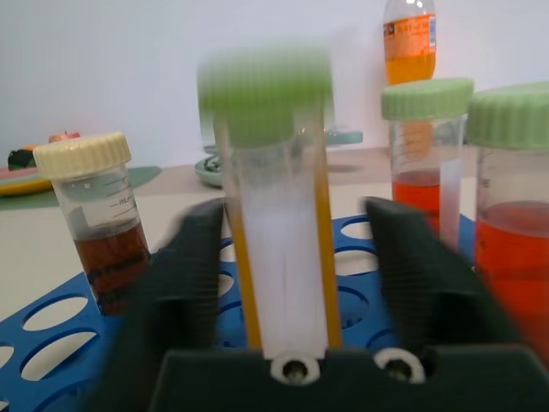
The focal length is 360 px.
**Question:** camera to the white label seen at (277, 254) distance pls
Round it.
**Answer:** 4 inches from the camera.

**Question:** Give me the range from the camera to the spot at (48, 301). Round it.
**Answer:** About 7 inches from the camera.

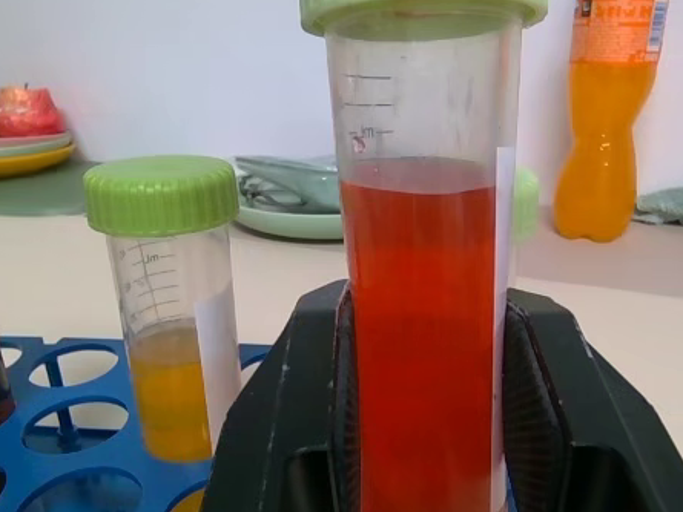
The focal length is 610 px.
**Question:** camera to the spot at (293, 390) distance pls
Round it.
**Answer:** 3 inches from the camera.

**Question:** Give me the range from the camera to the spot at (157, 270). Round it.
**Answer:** About 5 inches from the camera.

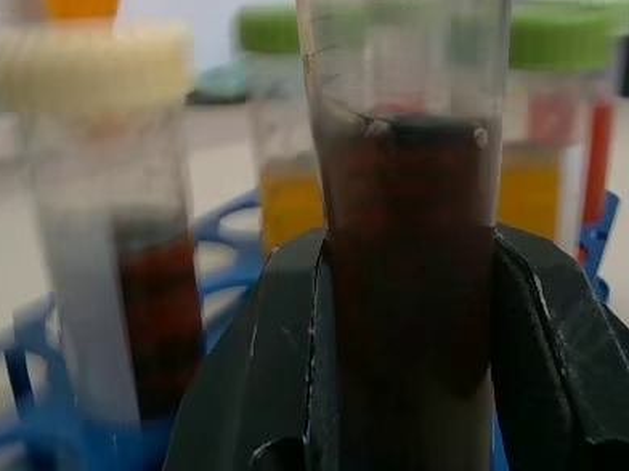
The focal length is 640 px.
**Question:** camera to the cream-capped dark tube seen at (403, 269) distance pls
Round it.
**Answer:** 3 inches from the camera.

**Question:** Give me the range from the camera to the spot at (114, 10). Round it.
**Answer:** About 20 inches from the camera.

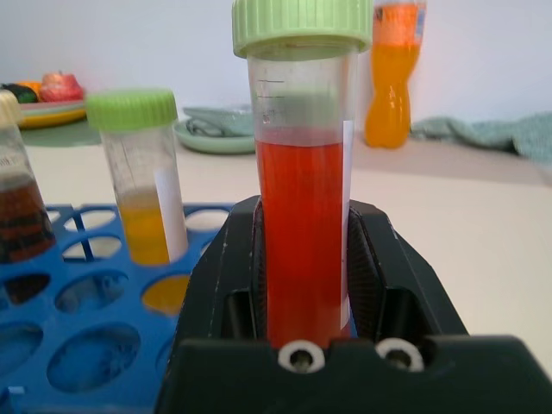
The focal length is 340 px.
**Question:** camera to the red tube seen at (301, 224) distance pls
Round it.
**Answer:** 3 inches from the camera.

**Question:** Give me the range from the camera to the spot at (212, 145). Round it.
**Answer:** About 18 inches from the camera.

